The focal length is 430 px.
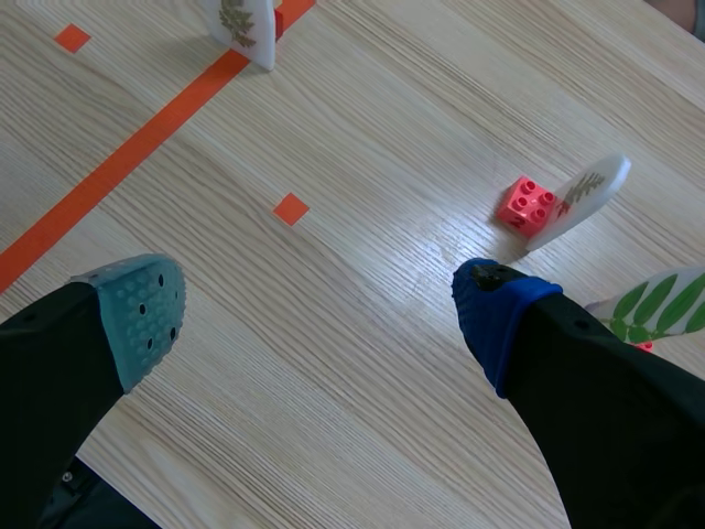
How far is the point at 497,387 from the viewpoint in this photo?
0.11 metres

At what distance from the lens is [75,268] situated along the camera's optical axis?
28.9 cm

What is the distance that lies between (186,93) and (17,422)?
316 millimetres

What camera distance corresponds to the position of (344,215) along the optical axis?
0.33m

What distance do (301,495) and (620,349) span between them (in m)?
0.26

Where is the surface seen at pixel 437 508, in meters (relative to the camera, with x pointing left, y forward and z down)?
(-0.053, 0.287, 0.165)

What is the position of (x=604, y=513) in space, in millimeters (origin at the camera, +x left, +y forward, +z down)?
(-43, 74, 44)

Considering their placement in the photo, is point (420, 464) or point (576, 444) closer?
point (576, 444)

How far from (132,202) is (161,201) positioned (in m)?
0.02

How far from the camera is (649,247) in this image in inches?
14.38

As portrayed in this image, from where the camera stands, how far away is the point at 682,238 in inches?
14.74

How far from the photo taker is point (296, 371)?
11.62 inches

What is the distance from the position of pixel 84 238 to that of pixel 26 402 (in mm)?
261

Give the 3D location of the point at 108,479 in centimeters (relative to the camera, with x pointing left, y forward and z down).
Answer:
(15.3, 26.0, 13.3)

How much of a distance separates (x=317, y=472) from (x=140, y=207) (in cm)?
22.0

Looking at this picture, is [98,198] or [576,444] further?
[98,198]

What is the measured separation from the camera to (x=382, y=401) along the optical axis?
30.0 cm

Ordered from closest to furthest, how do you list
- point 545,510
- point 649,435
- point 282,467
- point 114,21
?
point 649,435 < point 282,467 < point 545,510 < point 114,21

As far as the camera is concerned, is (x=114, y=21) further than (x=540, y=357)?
Yes

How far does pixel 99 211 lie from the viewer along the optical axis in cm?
30.1

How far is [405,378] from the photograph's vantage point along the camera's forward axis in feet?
1.00

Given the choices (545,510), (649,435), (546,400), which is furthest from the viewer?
(545,510)
